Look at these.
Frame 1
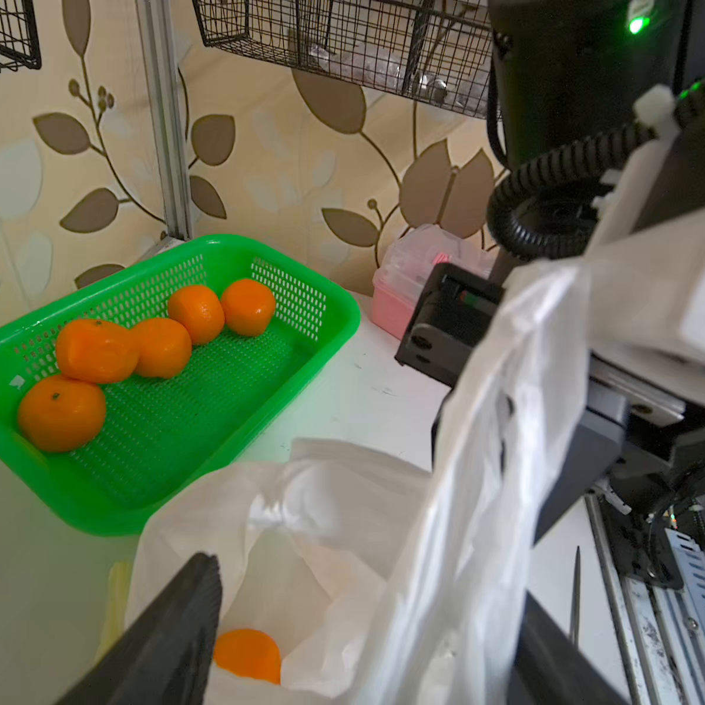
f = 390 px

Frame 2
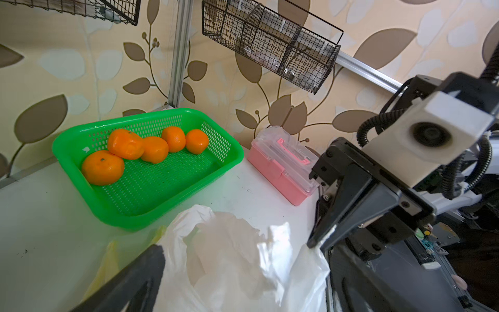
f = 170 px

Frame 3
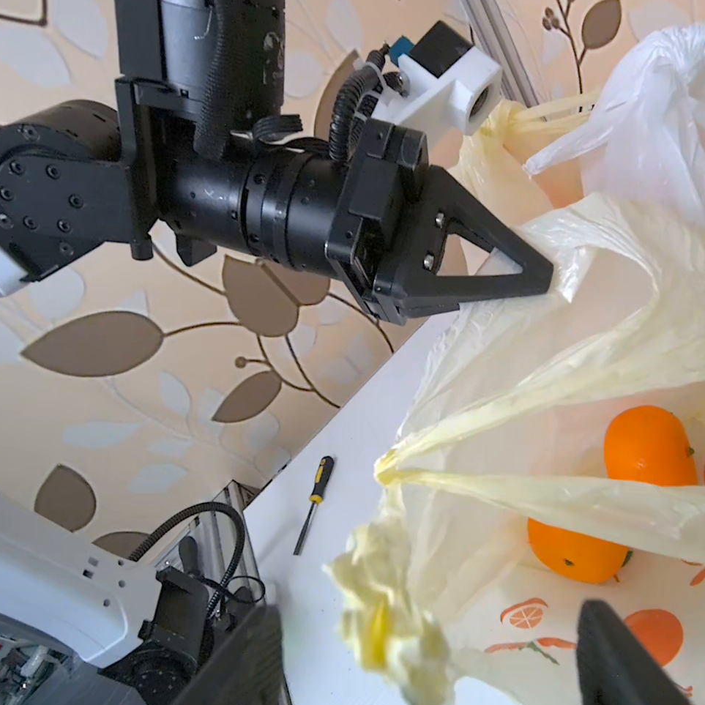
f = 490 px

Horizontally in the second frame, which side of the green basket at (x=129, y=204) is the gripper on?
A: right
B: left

A

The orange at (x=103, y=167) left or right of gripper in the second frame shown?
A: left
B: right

A

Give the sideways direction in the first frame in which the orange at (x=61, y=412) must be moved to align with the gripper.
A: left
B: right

B

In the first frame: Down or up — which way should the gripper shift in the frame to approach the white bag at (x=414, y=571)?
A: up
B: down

A

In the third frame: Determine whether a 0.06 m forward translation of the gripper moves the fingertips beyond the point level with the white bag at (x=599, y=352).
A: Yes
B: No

B

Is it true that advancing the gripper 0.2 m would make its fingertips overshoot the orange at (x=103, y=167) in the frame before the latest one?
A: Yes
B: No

B

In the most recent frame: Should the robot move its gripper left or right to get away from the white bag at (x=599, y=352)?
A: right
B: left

B

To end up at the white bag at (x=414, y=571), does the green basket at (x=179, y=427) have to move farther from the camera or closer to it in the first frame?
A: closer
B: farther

A

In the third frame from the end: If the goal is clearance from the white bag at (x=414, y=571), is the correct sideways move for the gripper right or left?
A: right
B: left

B

